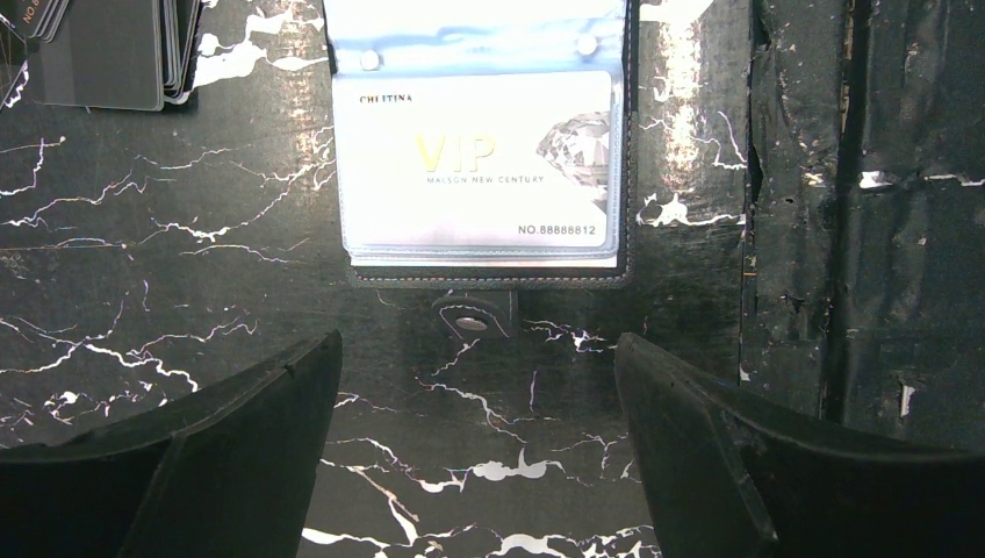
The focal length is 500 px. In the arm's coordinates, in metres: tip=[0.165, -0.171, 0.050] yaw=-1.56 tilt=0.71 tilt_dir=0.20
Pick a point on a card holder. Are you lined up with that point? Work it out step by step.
Card holder: at (483, 90)
Going straight down, the gripper lands at: (492, 314)
Gap right in the image: about -0.001 m
Gap up in the image: about 0.076 m
Image right, in the arm's axes = (cos(yaw), sin(yaw)) = (cos(-1.56), sin(-1.56)) = (0.011, -1.000)
Image up, in the arm's axes = (-sin(yaw), cos(yaw)) = (1.000, 0.011)
Move = gap right * image right + gap up * image up = -0.001 * (0.011, -1.000) + 0.076 * (1.000, 0.011) = (0.076, 0.002) m
New position = tip + move = (0.165, -0.171) + (0.076, 0.002) = (0.241, -0.169) m
Distance to move = sqrt(0.076^2 + 0.002^2) = 0.076 m
Lined up (within 0.02 m)? 0.076 >= 0.02, so no
